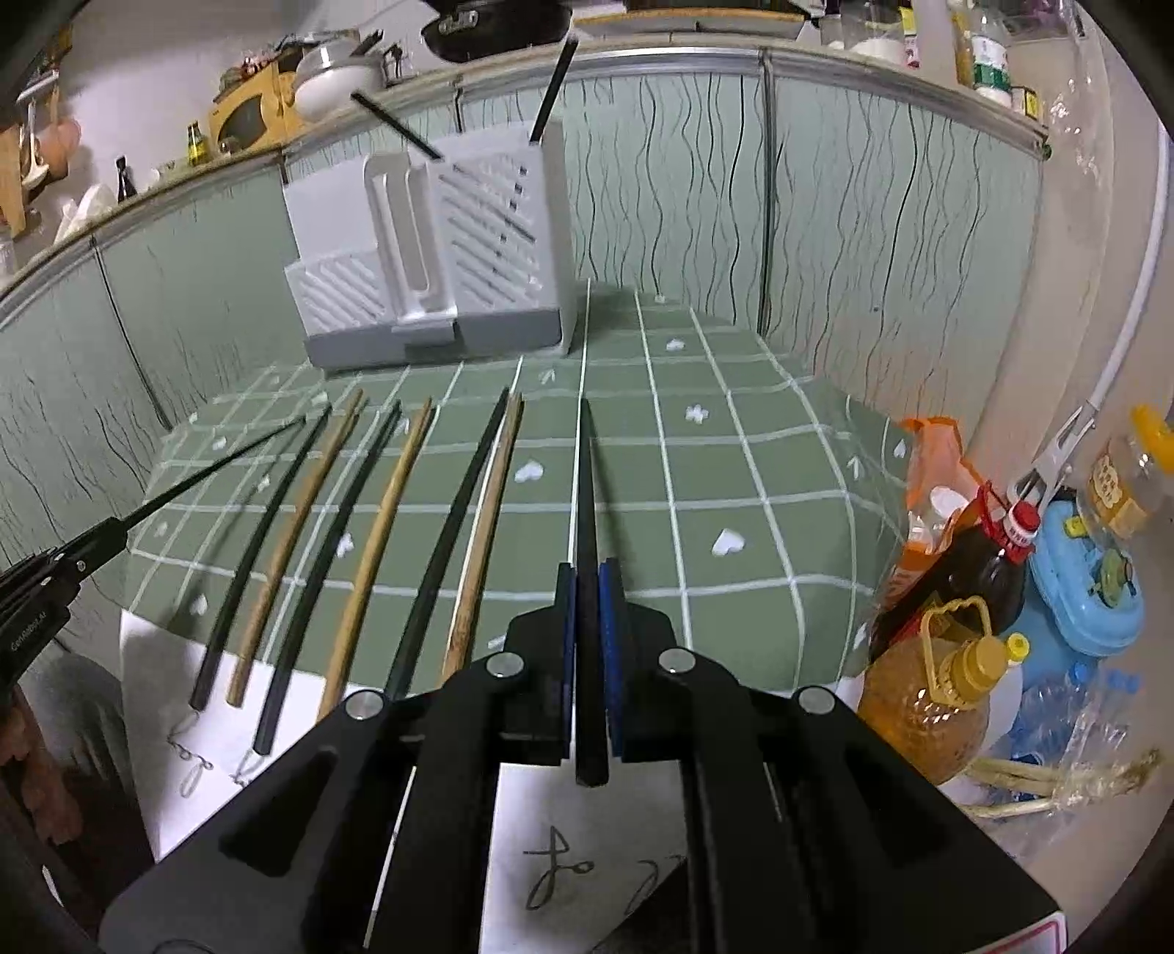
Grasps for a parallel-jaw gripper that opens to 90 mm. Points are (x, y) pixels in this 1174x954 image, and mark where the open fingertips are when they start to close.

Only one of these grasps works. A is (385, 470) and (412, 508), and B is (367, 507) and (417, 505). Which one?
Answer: B

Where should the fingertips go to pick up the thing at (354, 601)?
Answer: [[374, 494], [418, 492]]

